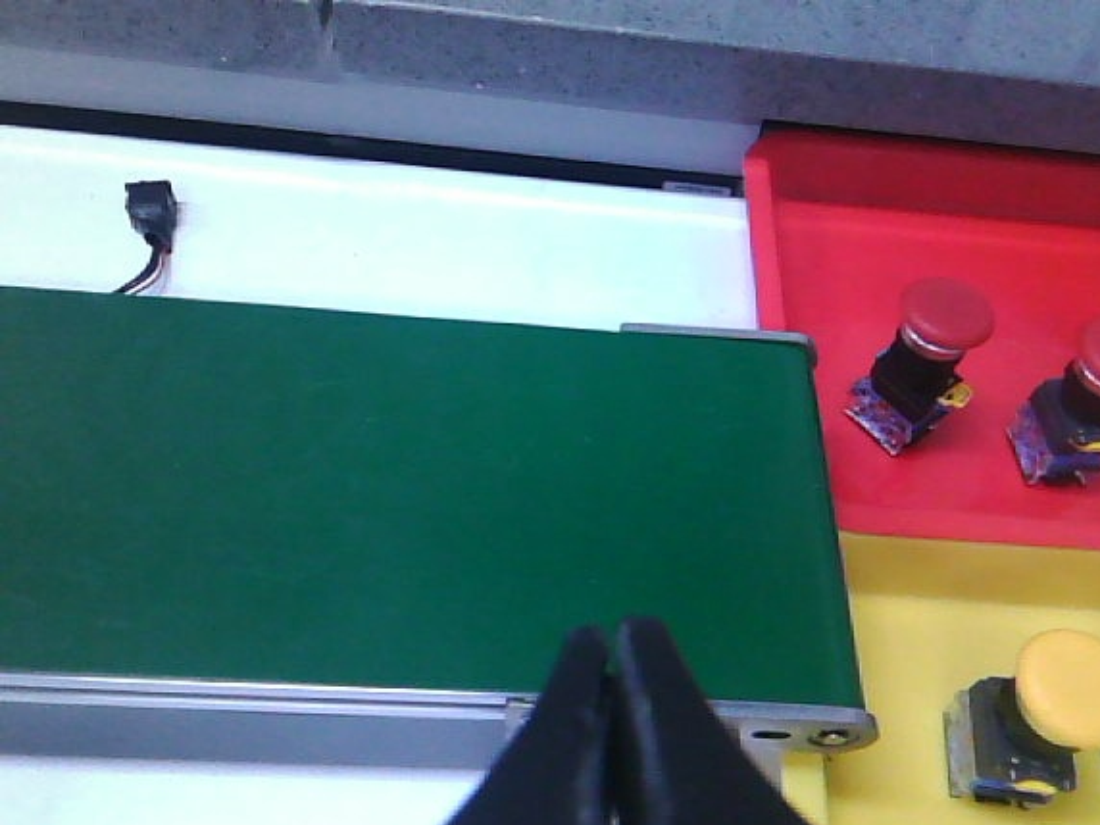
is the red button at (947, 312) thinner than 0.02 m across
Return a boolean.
False

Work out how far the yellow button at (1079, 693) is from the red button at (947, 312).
0.159 m

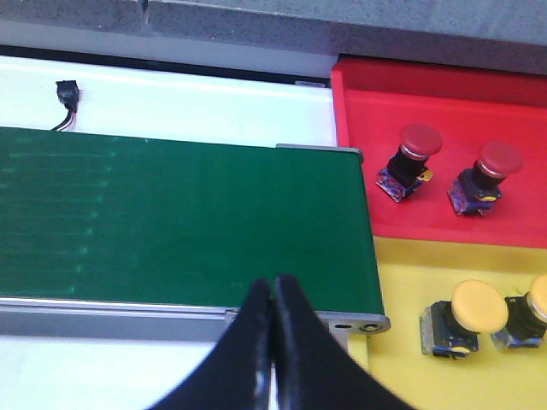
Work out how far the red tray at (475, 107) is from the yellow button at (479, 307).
0.328 m

